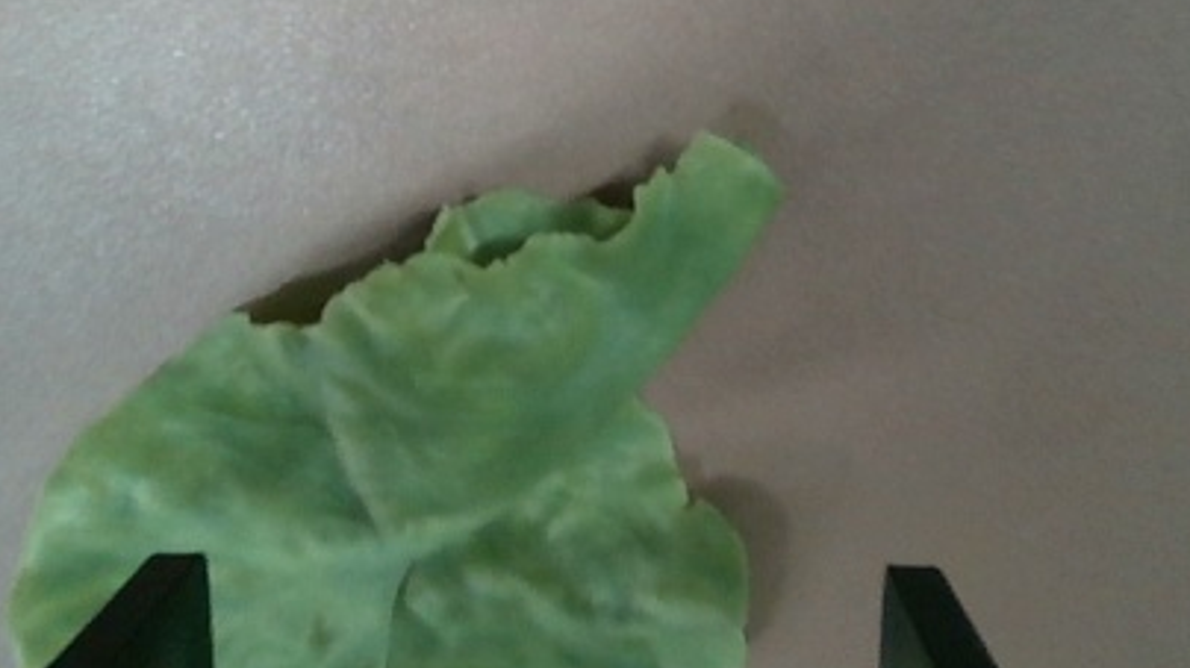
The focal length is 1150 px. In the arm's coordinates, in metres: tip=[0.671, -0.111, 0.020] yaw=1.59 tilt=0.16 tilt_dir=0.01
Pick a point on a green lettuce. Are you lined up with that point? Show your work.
Green lettuce: at (475, 587)
Spot straight below the gripper: (554, 547)
Offset right in the image ≈ -0.013 m
Offset up in the image ≈ -0.008 m
Image right, in the arm's axes = (cos(yaw), sin(yaw)) = (cos(1.59), sin(1.59)) = (-0.019, 1.000)
Image up, in the arm's axes = (-sin(yaw), cos(yaw)) = (-1.000, -0.019)
Move = offset right × image right + offset up × image up = -0.013 × (-0.019, 1.000) + (-0.008) × (-1.000, -0.019) = (0.008, -0.013) m
Goal = tip + move = (0.671, -0.111) + (0.008, -0.013) = (0.679, -0.124) m
Distance to move = √(0.008² + (-0.013)²) = 0.015 m
Lined up (within 0.02 m)? 0.015 < 0.02, so yes
